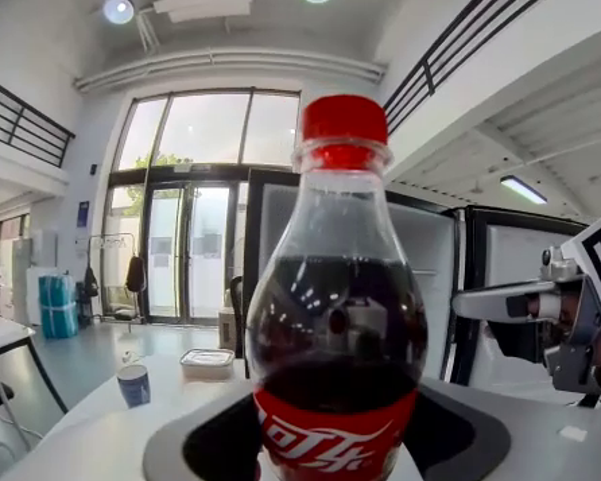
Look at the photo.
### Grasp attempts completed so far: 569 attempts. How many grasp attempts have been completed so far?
A total of 569 grasp attempts have been completed so far.

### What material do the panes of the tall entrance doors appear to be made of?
Clear glass

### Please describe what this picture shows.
The picture shows a close view of a red-capped bottle of dark liquid in front of a white table, inside a bright, high-ceilinged room with large windows and part of a robotic device at the right.

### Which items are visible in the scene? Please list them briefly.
Bottle, cup, lidded container, tables, glass doors, railings, robotic device

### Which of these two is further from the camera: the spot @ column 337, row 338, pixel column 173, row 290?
pixel column 173, row 290

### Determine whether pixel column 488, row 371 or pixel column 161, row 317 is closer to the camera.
pixel column 488, row 371

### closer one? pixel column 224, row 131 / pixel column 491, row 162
pixel column 491, row 162

